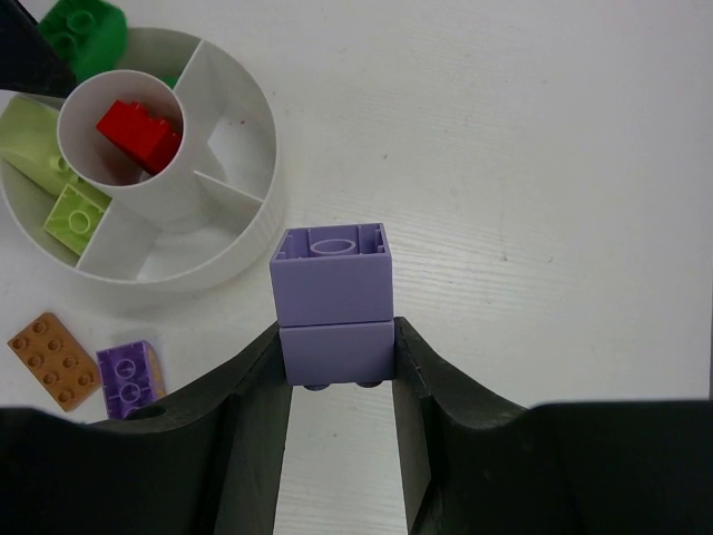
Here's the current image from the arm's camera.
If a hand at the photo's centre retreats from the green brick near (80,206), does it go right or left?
Right.
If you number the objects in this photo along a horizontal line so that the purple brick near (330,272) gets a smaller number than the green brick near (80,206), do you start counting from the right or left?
Right.
